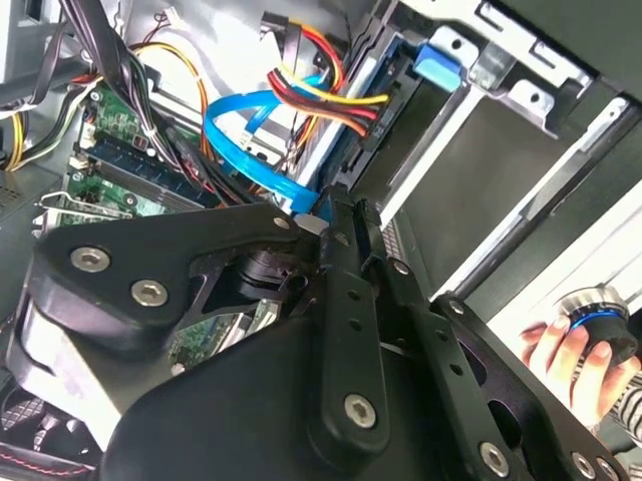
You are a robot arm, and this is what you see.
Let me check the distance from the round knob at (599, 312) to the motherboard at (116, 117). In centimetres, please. Approximately 45.4 cm
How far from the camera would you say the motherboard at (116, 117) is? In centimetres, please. Approximately 29.4 cm
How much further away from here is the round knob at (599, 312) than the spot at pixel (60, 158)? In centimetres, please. Approximately 5.3 cm
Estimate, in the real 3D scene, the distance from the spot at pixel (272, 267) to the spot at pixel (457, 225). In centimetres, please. Approximately 15.6 cm
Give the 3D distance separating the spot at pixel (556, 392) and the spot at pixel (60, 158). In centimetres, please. Approximately 48.9 cm
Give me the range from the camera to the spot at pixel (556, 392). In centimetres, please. Approximately 37.6 cm
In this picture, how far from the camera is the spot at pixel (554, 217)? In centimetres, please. Approximately 15.1 cm
